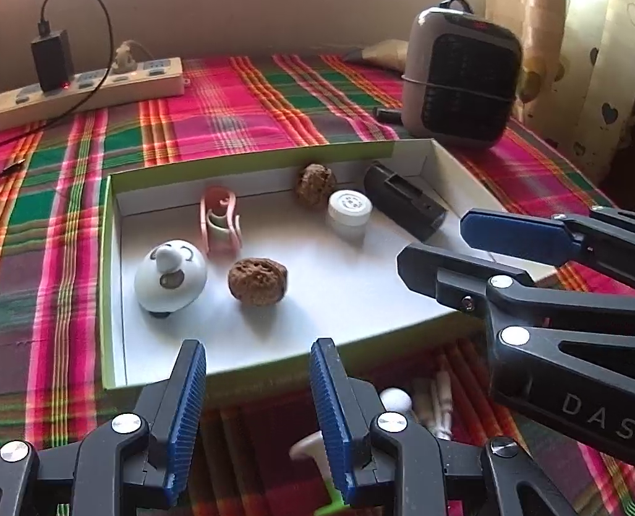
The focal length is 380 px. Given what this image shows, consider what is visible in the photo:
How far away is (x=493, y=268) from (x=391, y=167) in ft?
0.61

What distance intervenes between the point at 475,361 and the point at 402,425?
0.432ft

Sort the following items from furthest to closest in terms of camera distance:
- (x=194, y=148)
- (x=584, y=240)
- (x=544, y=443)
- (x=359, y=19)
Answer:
(x=359, y=19)
(x=194, y=148)
(x=544, y=443)
(x=584, y=240)

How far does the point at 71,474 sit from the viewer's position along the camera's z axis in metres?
0.06

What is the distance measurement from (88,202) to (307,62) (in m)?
0.40

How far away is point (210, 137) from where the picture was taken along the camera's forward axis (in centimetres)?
31.1

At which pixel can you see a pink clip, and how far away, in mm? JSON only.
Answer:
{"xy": [221, 222], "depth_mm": 219}

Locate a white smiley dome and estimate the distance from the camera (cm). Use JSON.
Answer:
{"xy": [169, 276], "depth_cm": 17.4}

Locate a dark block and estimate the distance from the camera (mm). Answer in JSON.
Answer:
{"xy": [403, 199], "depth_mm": 249}

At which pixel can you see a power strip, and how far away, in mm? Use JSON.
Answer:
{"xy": [83, 94], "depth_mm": 328}

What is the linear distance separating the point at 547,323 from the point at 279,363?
0.09m

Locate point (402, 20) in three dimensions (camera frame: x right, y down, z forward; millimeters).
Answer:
(161, -399, 549)

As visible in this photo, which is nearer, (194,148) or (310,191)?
(310,191)

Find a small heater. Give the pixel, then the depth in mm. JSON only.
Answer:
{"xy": [460, 78], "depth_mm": 304}

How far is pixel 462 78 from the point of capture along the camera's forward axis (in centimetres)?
30.3

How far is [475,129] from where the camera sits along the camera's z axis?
0.34 metres

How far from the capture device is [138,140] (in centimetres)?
29.8

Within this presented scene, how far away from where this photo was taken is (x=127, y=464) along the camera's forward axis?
6.4cm

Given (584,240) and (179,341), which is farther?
(179,341)

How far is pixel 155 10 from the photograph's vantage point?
16.80 inches

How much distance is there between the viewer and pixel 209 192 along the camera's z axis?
0.23 metres

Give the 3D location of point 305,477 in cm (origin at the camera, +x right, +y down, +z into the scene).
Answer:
(-0.2, 9.1, 14.0)

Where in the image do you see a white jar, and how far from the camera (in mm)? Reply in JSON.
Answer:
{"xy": [349, 209], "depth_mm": 233}
